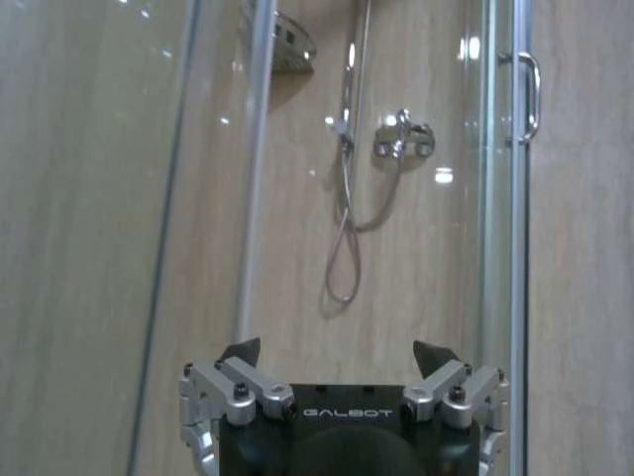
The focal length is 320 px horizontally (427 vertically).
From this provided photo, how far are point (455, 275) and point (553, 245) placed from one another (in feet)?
0.982

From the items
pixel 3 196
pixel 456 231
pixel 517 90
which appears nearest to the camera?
pixel 3 196

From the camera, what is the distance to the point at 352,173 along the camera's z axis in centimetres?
122.2

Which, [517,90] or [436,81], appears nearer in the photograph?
[517,90]

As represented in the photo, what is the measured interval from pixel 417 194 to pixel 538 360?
0.535 metres

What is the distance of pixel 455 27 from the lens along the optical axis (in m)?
1.187

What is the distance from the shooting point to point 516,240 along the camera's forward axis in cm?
66.4

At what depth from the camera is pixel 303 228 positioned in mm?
1237

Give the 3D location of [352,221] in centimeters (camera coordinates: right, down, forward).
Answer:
(11.0, -5.7, 119.5)

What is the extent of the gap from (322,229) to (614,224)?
3.002 feet

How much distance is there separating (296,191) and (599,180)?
99.7cm

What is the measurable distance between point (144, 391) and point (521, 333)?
0.670m

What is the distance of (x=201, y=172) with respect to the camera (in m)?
0.463

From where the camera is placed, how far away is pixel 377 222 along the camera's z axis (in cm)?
117.1

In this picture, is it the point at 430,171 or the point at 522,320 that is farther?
the point at 430,171

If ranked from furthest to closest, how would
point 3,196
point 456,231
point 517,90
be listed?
1. point 456,231
2. point 517,90
3. point 3,196

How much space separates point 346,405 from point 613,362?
1.161m

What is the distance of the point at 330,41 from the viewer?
131.3 cm

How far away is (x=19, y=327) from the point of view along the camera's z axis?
54.2 centimetres

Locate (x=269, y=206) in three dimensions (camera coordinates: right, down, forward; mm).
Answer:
(-207, -106, 1287)

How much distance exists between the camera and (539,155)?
3.441 feet

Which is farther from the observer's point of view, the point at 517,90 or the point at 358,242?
the point at 358,242

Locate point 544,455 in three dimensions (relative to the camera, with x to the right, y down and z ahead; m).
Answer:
(0.643, 0.463, 0.935)
